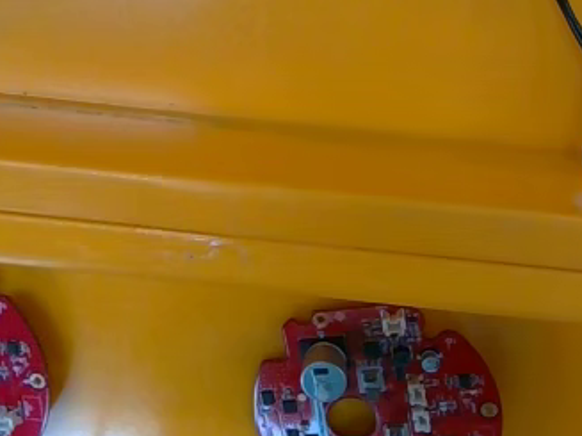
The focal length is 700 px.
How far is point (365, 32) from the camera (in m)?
0.24
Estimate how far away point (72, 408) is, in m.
0.28
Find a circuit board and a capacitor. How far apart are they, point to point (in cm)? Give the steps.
Circuit board: at (406, 387), depth ~ 25.5 cm
Capacitor: at (326, 371), depth ~ 24.5 cm
Difference in the image plane ~ 3.2 cm
Depth difference = 25.5 - 24.5 = 1.0 cm
Distance = sqrt(difference in the image plane**2 + depth difference**2) = sqrt(3.2**2 + 1.0**2) = 3.4 cm
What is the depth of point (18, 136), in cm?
21.0
